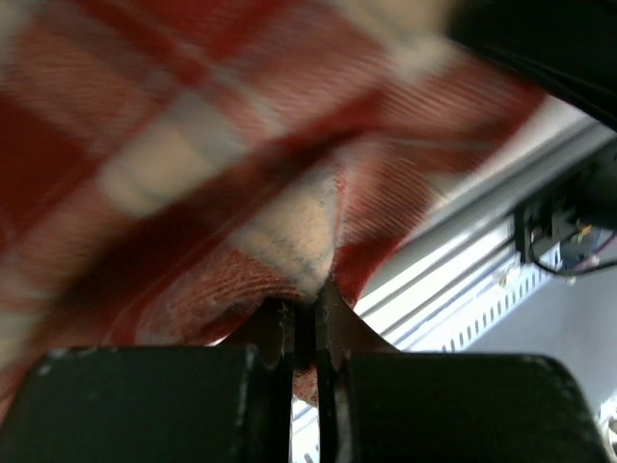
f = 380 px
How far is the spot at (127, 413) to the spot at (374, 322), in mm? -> Roughly 285 mm.
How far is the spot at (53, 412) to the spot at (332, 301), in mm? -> Roughly 83 mm.
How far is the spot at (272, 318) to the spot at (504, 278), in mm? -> Roughly 343 mm.
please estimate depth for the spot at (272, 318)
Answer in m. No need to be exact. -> Roughly 0.09 m.
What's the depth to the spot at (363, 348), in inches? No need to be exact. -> Roughly 3 in.
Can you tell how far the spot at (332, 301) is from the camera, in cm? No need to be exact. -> Roughly 11 cm.
